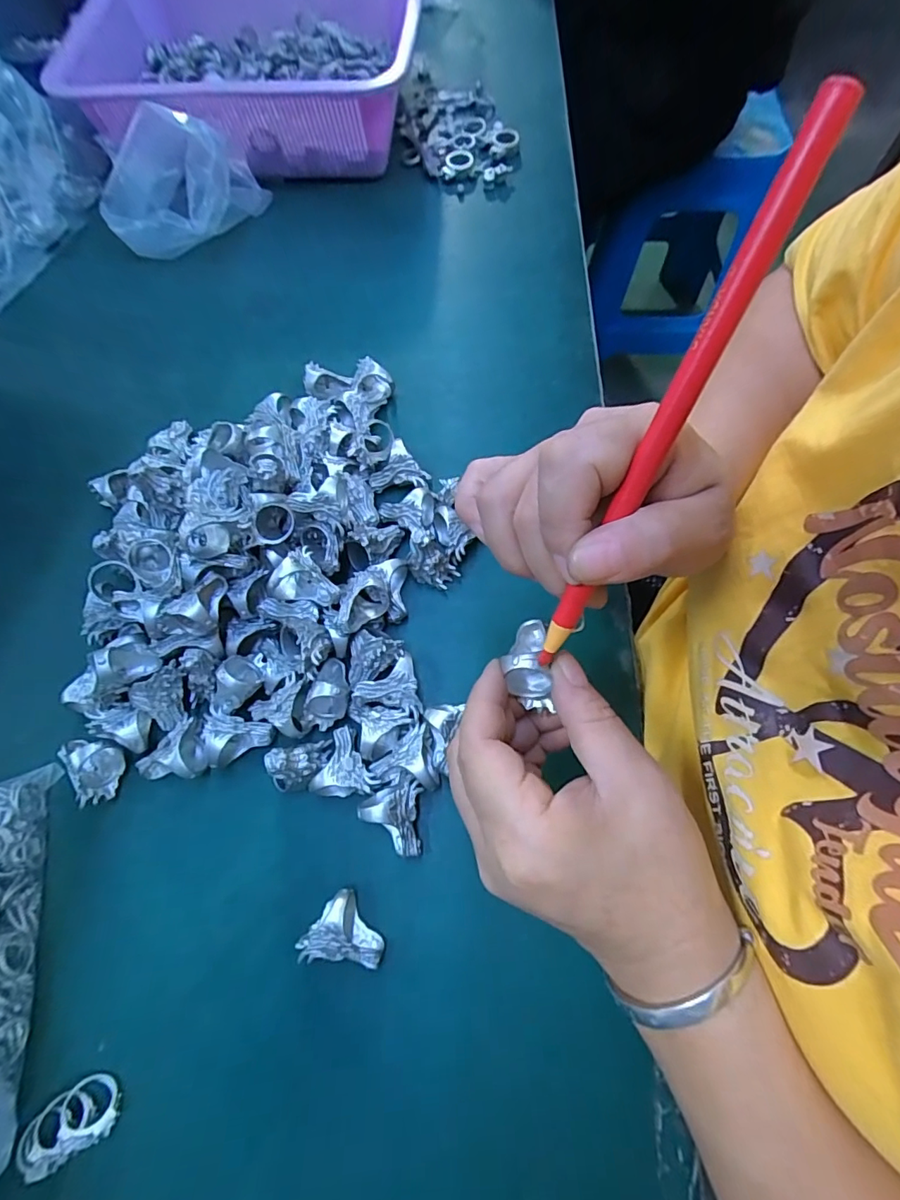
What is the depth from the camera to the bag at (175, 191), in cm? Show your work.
Edge pixels: (139, 104), (238, 225)
Real size parallel to the image plane ≈ 12.7 cm
Size in the image = √((238 − 139)² + (225 − 104)²) = 156 px
Focal length ≈ 500 px
Distance from the camera = focal length × real size ÷ size in the image = 500 × 12.7 ÷ 156 = 40.7 cm
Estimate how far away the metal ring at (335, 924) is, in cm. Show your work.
Edge pixels: (295, 944), (385, 944)
Real size parallel to the image plane ≈ 4.3 cm
Size in the image = 385 − 295 = 90 px
Distance from the camera = focal length × real size ÷ size in the image = 500 × 4.3 ÷ 90 = 23.9 cm
